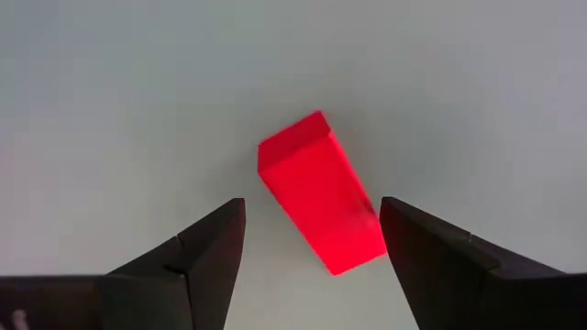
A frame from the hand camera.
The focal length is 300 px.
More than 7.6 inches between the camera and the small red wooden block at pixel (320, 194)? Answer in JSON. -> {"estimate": false}
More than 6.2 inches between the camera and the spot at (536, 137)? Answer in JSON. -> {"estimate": false}
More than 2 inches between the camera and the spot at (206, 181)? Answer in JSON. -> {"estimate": true}
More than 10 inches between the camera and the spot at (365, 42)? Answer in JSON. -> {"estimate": false}
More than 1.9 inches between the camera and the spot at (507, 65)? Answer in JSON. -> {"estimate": true}
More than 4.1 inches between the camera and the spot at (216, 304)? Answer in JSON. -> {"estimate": false}
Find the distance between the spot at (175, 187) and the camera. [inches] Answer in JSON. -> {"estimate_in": 5.2}
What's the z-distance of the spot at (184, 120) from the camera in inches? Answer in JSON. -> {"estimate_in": 5.0}
